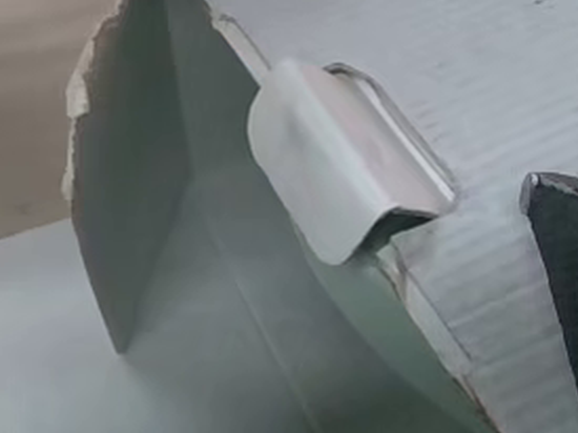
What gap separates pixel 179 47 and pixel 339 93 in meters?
0.055

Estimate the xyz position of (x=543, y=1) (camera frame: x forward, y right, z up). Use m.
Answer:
(0.128, 0.038, 0.033)

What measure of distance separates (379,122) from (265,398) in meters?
0.089

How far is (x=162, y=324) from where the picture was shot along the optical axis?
19.2cm

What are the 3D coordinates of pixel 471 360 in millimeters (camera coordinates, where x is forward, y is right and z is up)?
(97, 20, -16)

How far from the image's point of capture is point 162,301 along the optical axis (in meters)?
0.192

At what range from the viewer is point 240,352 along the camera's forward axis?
189 mm

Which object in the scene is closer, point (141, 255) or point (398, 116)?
point (398, 116)

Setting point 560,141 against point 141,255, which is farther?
point 141,255

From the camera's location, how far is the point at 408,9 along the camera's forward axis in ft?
0.421

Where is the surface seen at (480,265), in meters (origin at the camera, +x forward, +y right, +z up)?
(0.101, 0.022, -0.006)

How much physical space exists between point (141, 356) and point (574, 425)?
0.375 feet

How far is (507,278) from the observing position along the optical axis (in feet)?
0.333

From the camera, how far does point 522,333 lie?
3.92 inches

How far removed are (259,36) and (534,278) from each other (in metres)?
0.054

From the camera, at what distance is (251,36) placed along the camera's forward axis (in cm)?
12.6

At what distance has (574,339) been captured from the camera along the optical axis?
9.8 centimetres

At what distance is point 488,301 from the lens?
3.93 inches

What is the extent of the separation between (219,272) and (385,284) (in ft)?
0.323
